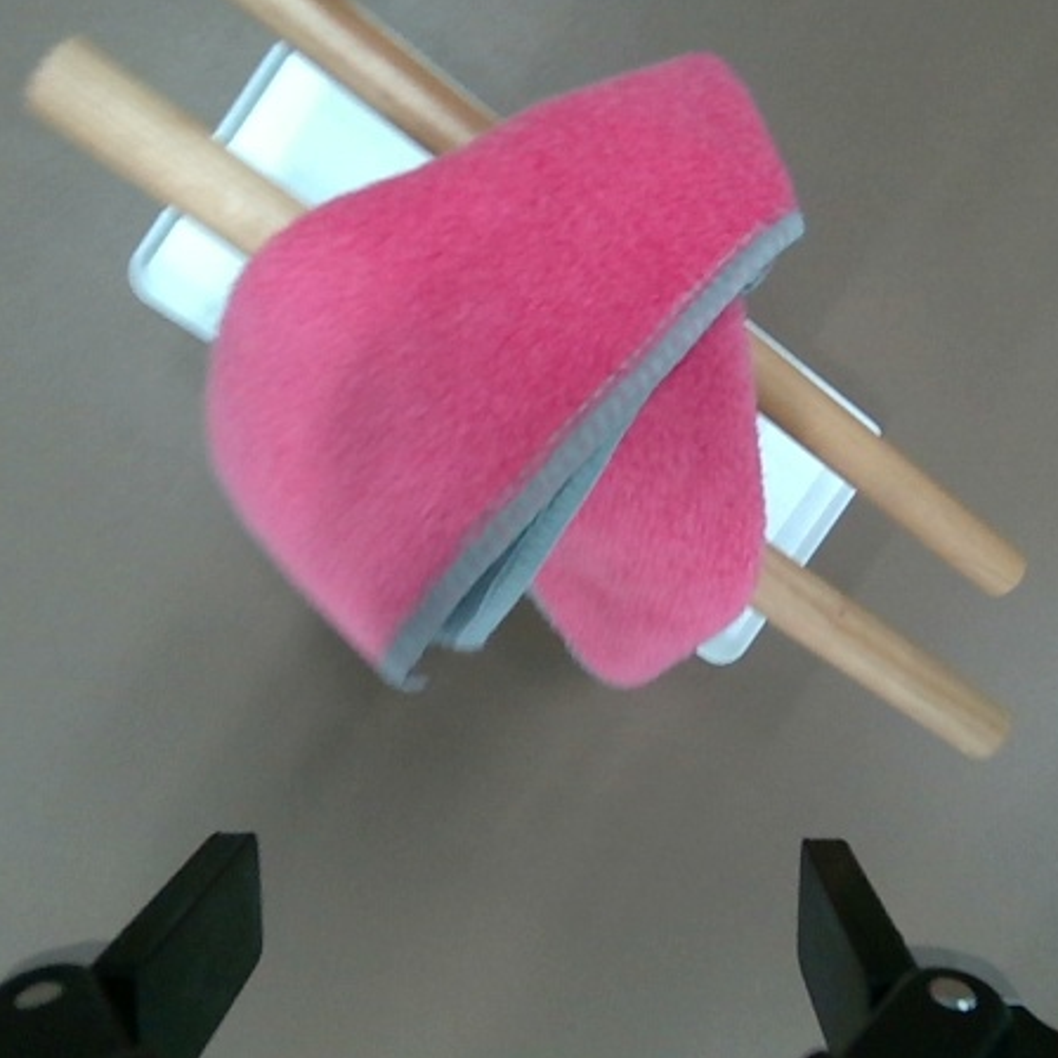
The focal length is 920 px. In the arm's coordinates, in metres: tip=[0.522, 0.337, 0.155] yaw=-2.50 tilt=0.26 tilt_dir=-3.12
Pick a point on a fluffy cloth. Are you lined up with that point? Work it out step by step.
Fluffy cloth: pixel (445, 348)
Where the gripper would land: (460, 581)
Gap right in the picture ≈ -0.009 m
Gap up in the picture ≈ 0.089 m
Picture right, in the arm's axes = (cos(yaw), sin(yaw)) = (cos(-2.50), sin(-2.50)) = (-0.801, -0.598)
Picture up, in the arm's axes = (-sin(yaw), cos(yaw)) = (0.598, -0.801)
Move = gap right × picture right + gap up × picture up = -0.009 × (-0.801, -0.598) + 0.089 × (0.598, -0.801) = (0.060, -0.066) m
Goal = tip + move = (0.522, 0.337) + (0.060, -0.066) = (0.582, 0.271) m
Length of the move = √(0.060² + (-0.066)²) = 0.089 m
Lined up (within 0.02 m)? 0.089 ≥ 0.02, so no
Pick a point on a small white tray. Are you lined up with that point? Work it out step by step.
Small white tray: pixel (296, 123)
Where the gripper would land: (460, 581)
Gap right in the picture ≈ -0.042 m
Gap up in the picture ≈ 0.149 m
Picture right, in the arm's axes = (cos(yaw), sin(yaw)) = (cos(-2.50), sin(-2.50)) = (-0.801, -0.598)
Picture up, in the arm's axes = (-sin(yaw), cos(yaw)) = (0.598, -0.801)
Move = gap right × picture right + gap up × picture up = -0.042 × (-0.801, -0.598) + 0.149 × (0.598, -0.801) = (0.123, -0.094) m
Goal = tip + move = (0.522, 0.337) + (0.123, -0.094) = (0.645, 0.243) m
Length of the move = √(0.123² + (-0.094)²) = 0.155 m
Lined up (within 0.02 m)? 0.155 ≥ 0.02, so no
